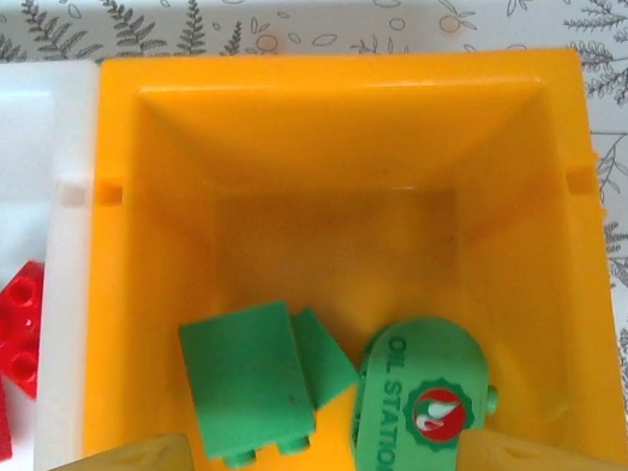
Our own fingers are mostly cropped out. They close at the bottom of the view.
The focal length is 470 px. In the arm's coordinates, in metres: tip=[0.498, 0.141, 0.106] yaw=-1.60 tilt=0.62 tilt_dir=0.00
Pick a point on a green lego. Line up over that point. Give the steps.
Green lego: at (426, 389)
Going straight down, the gripper lands at: (326, 417)
Error right in the picture ≈ 0.032 m
Error up in the picture ≈ 0.009 m
Picture right, in the arm's axes = (cos(yaw), sin(yaw)) = (cos(-1.60), sin(-1.60)) = (-0.029, -1.000)
Picture up, in the arm's axes = (-sin(yaw), cos(yaw)) = (1.000, -0.029)
Move = error right · picture right + error up · picture up = 0.032 · (-0.029, -1.000) + 0.009 · (1.000, -0.029) = (0.008, -0.032) m
New position = tip + move = (0.498, 0.141) + (0.008, -0.032) = (0.506, 0.109) m
Length of the move = √(0.008² + (-0.032)²) = 0.033 m
Lined up before the move (within 0.02 m)? 0.033 ≥ 0.02, so no
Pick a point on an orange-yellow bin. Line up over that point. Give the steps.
Orange-yellow bin: at (368, 190)
Going straight down, the gripper lands at: (326, 417)
Error right in the picture ≈ 0.018 m
Error up in the picture ≈ 0.083 m
Picture right, in the arm's axes = (cos(yaw), sin(yaw)) = (cos(-1.60), sin(-1.60)) = (-0.029, -1.000)
Picture up, in the arm's axes = (-sin(yaw), cos(yaw)) = (1.000, -0.029)
Move = error right · picture right + error up · picture up = 0.018 · (-0.029, -1.000) + 0.083 · (1.000, -0.029) = (0.082, -0.020) m
New position = tip + move = (0.498, 0.141) + (0.082, -0.020) = (0.580, 0.121) m
Length of the move = √(0.082² + (-0.020)²) = 0.084 m
Lined up before the move (within 0.02 m)? 0.084 ≥ 0.02, so no
